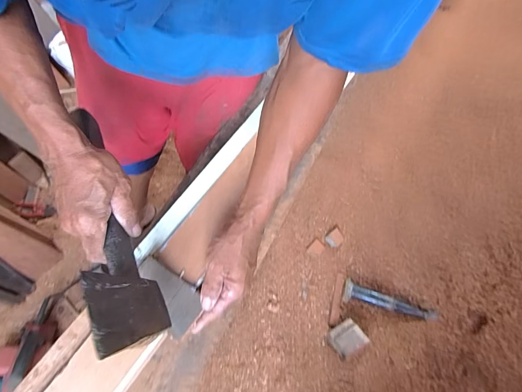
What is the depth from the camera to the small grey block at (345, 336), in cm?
65.9
